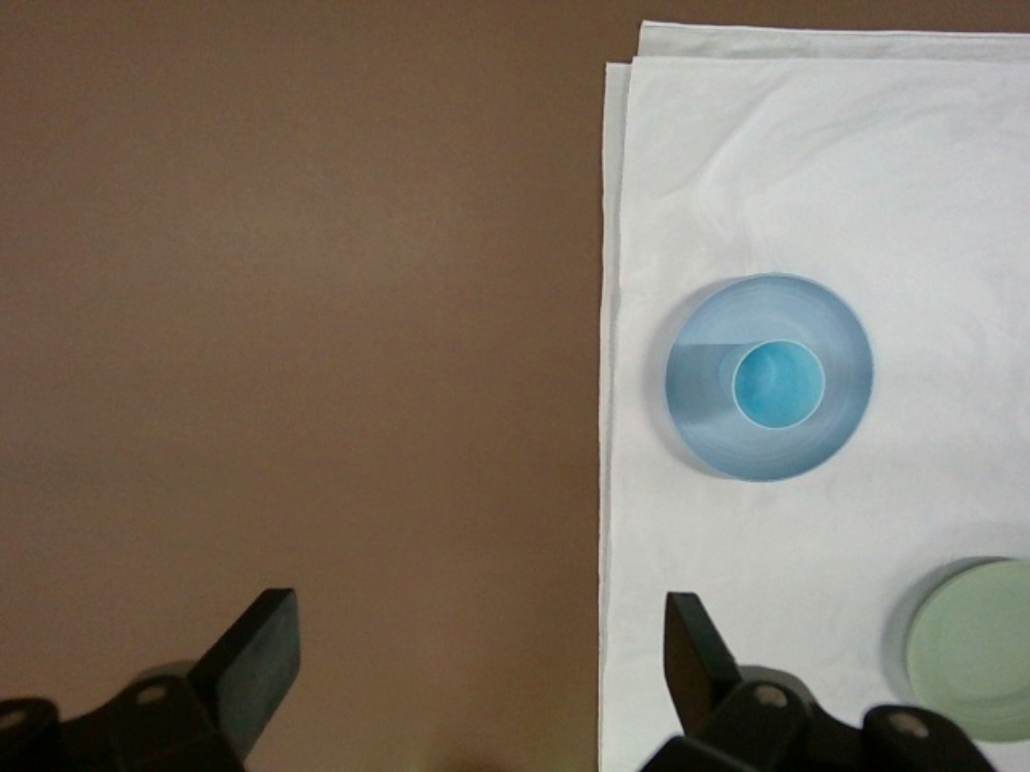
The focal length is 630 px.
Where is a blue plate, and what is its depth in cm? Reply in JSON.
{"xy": [766, 306], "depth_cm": 59.0}
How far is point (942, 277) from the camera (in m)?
0.588
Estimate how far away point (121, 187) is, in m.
0.589
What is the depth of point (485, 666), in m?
0.651
